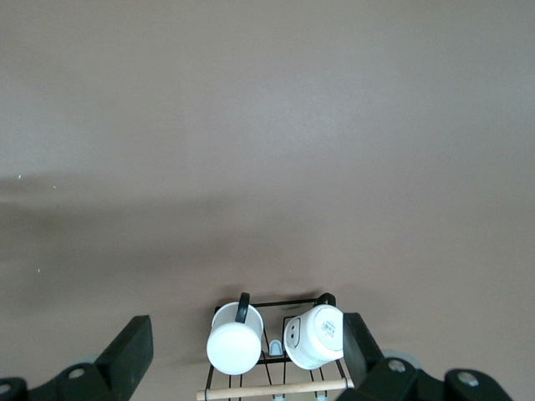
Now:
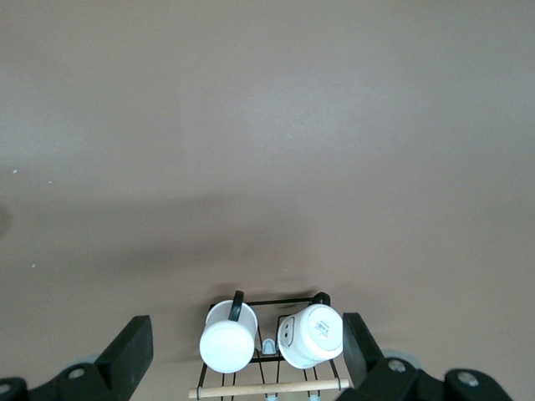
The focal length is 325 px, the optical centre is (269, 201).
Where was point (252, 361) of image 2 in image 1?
[259, 362]
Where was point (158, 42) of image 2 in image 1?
[161, 46]
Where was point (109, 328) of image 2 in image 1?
[115, 332]
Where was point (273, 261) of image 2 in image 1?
[278, 263]
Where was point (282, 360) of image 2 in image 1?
[288, 361]
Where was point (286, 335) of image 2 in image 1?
[292, 336]
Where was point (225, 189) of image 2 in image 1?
[229, 191]
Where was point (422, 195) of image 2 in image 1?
[425, 195]
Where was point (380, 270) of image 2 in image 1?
[384, 270]
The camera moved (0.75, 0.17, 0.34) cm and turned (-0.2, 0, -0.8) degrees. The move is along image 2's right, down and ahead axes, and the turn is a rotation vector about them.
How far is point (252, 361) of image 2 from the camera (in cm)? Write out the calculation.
In image 1: (259, 362)
Lens distortion: small
Corrected for the turn = (259, 362) rotated by (0.2, 0, 0.8) degrees = (257, 360)
Shift in x = 257 − 252 = 5 px, too small to triangulate
Estimated depth ≈ 64.2 cm
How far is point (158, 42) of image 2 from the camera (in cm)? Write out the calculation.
In image 1: (161, 46)
Lens distortion: small
Corrected for the turn = (161, 46) rotated by (0.2, 0, 0.8) degrees = (163, 43)
Shift in x = 163 − 158 = 5 px, too small to triangulate
Estimated depth ≈ 56.4 cm
